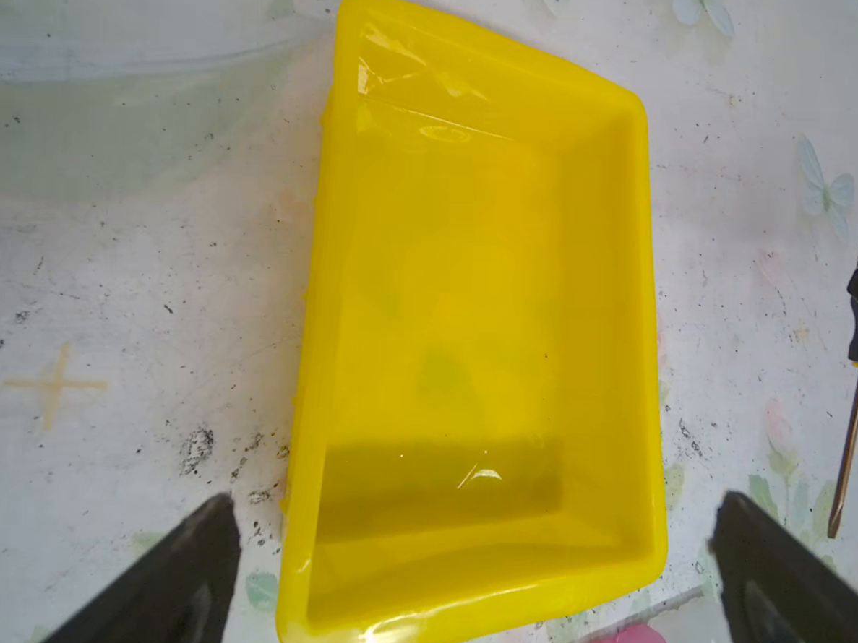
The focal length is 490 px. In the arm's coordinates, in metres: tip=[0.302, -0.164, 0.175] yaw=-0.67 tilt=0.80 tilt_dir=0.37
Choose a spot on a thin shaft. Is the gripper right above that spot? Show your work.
Thin shaft: pixel (836, 506)
Where the gripper would land: (333, 427)
Error right in the picture ≈ 0.405 m
Error up in the picture ≈ -0.084 m
Picture right, in the arm's axes = (cos(yaw), sin(yaw)) = (cos(-0.67), sin(-0.67)) = (0.784, -0.621)
Picture up, in the arm's axes = (-sin(yaw), cos(yaw)) = (0.621, 0.784)
Move = error right · picture right + error up · picture up = 0.405 · (0.784, -0.621) + (-0.084) · (0.621, 0.784) = (0.265, -0.317) m
New position = tip + move = (0.302, -0.164) + (0.265, -0.317) = (0.567, -0.481) m
Length of the move = √(0.265² + (-0.317)²) = 0.413 m
Lined up (within 0.02 m)? 0.413 ≥ 0.02, so no
